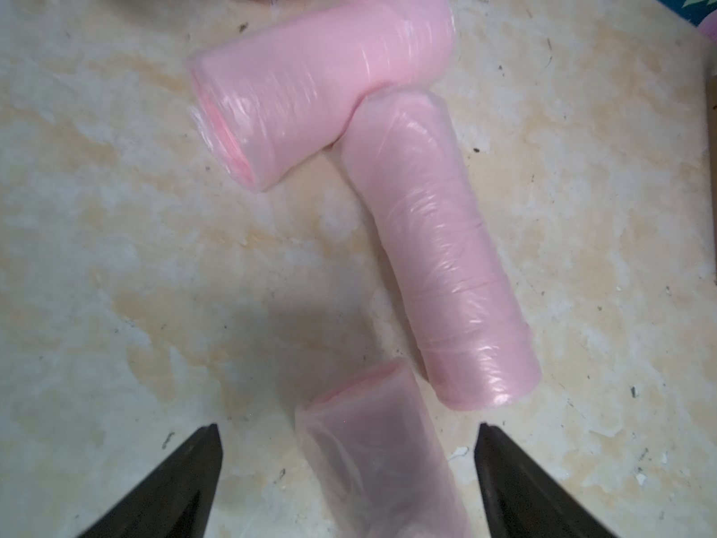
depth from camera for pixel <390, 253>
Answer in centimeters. The camera is 15.2 cm from pixel <390, 253>.
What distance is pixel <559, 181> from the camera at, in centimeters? Roughly 22.1 cm.
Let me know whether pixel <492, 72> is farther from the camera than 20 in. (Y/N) N
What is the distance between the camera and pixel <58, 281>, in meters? It's 0.131 m away.
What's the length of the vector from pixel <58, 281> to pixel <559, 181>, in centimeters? Roughly 30.1 cm in a straight line.
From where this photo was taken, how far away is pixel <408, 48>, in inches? Depth: 6.1 in.
